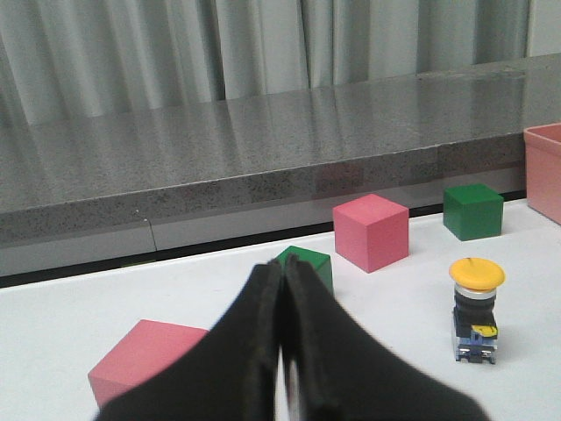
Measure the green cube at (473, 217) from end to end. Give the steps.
Physical size ~ 6.6 cm
Endpoints: (473, 184), (473, 239)
Apparent size = 239 - 184 = 55 px
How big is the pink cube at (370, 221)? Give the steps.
Physical size ~ 9.1 cm
Endpoints: (370, 195), (371, 271)
Apparent size = sqrt((371 - 370)**2 + (271 - 195)**2) = 76 px
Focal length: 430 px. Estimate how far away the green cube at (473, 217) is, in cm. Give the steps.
Depth = focal length * physical size / apparent size = 430 * 6.6 / 55 = 51.6 cm
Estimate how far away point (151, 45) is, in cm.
105.3
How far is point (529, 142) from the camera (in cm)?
52.8
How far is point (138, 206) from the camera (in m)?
0.521
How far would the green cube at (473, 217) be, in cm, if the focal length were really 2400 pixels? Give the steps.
Depth = focal length * physical size / apparent size = 2400 * 6.6 / 55 = 288.0 cm
